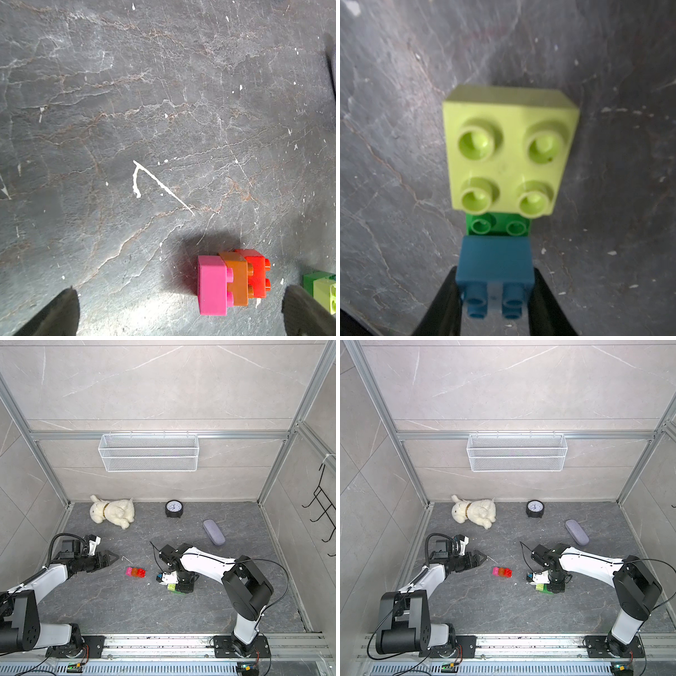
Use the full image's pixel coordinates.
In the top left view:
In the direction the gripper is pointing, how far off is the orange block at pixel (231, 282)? 61 millimeters
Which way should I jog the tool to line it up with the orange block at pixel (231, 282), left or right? right
